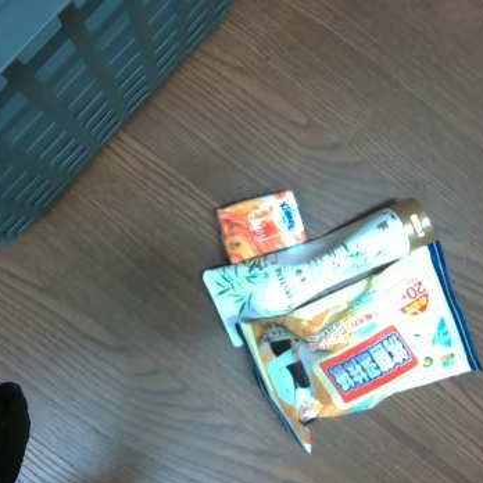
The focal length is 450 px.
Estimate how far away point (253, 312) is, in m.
0.416
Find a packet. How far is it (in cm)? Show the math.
Location: (375, 340)
Opposite edges: (263, 392), (460, 308)
Apparent span = sqrt((460 - 263)^2 + (392 - 308)^2) = 214 px
True span: about 20.5 cm
Distance = focal length * true span / apparent span = 450 * 20.5 / 214 = 43.1 cm
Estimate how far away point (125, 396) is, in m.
0.430
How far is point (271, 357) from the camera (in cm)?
38.5
